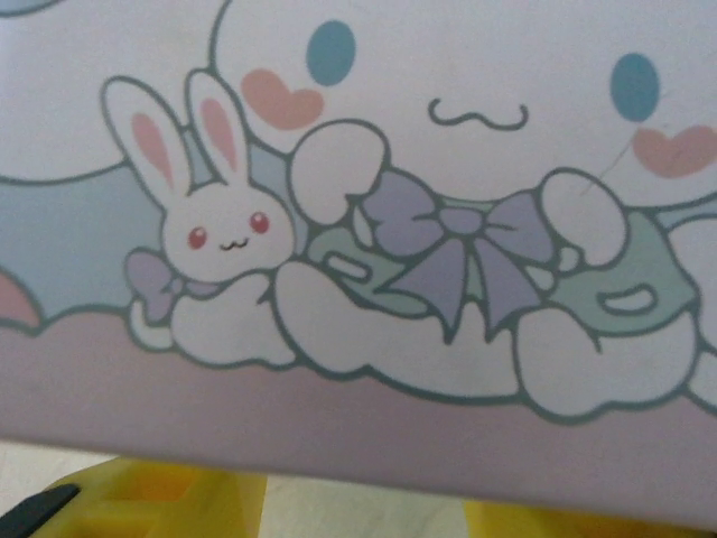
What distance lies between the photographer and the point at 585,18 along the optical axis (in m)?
0.048

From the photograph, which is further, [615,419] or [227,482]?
[227,482]

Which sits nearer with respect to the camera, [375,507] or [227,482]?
[227,482]

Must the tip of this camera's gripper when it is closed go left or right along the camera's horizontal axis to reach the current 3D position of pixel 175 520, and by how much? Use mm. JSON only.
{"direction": "left", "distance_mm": 24}

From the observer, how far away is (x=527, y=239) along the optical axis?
0.157 feet

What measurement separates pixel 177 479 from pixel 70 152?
0.052m

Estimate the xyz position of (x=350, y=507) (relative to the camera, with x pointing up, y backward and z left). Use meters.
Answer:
(-0.060, -0.112, 0.001)

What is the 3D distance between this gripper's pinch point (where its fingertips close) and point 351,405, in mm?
50

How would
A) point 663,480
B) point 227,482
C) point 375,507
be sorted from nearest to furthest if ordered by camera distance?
point 663,480 < point 227,482 < point 375,507

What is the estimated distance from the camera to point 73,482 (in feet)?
0.211

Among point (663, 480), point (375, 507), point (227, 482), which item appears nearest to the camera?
point (663, 480)

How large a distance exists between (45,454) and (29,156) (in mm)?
100

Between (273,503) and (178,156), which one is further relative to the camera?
(273,503)

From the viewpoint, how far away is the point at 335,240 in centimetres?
4.8

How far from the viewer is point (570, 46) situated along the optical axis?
48 mm

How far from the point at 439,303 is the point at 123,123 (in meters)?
0.041

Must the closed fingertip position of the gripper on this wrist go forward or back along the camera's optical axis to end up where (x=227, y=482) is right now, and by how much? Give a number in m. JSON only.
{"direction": "back", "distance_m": 0.027}

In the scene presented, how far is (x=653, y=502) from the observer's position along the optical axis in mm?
45

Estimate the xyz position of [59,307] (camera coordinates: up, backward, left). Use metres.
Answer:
(-0.004, -0.049, 0.033)

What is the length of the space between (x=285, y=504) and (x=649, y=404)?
94 mm

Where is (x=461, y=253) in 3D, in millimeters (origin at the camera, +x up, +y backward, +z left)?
(2, -48, -12)

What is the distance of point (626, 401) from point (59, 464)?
131 millimetres

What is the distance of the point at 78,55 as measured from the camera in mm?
50

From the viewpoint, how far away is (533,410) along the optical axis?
4.6 cm

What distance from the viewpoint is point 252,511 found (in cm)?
7.9

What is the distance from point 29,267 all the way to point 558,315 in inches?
2.30

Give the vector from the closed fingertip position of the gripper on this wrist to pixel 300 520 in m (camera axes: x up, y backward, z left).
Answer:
(-0.029, -0.019, 0.015)
